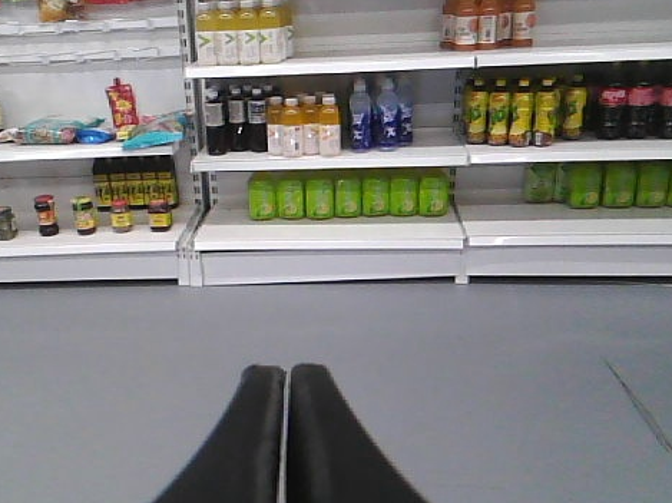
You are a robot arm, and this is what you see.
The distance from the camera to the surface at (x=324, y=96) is 222.9 cm.
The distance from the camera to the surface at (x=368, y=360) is 191.4 cm.
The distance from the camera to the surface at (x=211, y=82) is 238.4 cm.
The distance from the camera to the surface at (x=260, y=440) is 8.9 cm.
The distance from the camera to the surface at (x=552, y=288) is 229.9 cm.
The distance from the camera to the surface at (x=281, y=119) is 223.6 cm.
